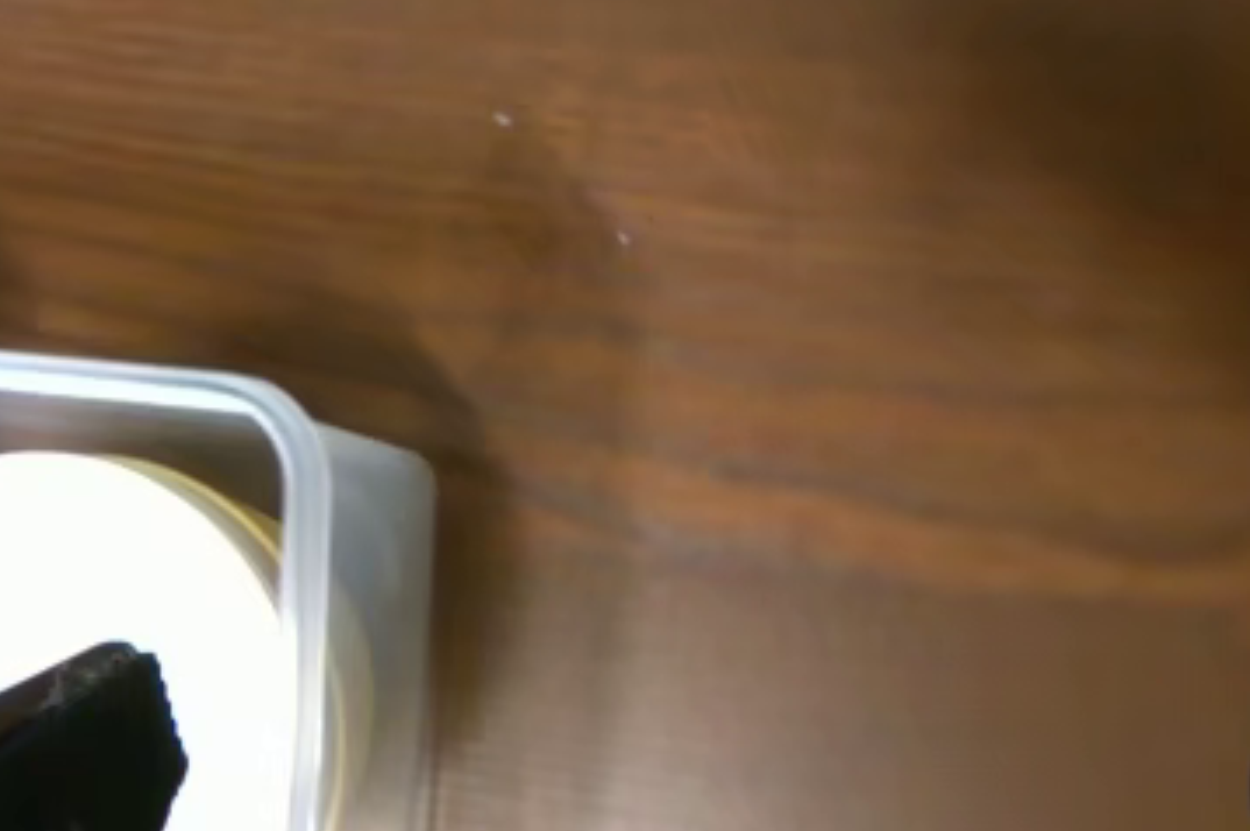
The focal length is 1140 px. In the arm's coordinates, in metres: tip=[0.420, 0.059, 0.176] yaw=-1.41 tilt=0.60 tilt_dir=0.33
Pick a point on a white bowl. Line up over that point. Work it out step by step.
White bowl: at (8, 626)
Going straight down, the gripper lands at: (788, 599)
Gap right in the picture ≈ -0.156 m
Gap up in the picture ≈ -0.004 m
Picture right, in the arm's axes = (cos(yaw), sin(yaw)) = (cos(-1.41), sin(-1.41)) = (0.160, -0.987)
Picture up, in the arm's axes = (-sin(yaw), cos(yaw)) = (0.987, 0.160)
Move = gap right × picture right + gap up × picture up = -0.156 × (0.160, -0.987) + (-0.004) × (0.987, 0.160) = (-0.029, 0.153) m
New position = tip + move = (0.420, 0.059) + (-0.029, 0.153) = (0.391, 0.212) m
Distance to move = √((-0.029)² + 0.153²) = 0.156 m
Lined up before the move (within 0.02 m)? 0.156 ≥ 0.02, so no
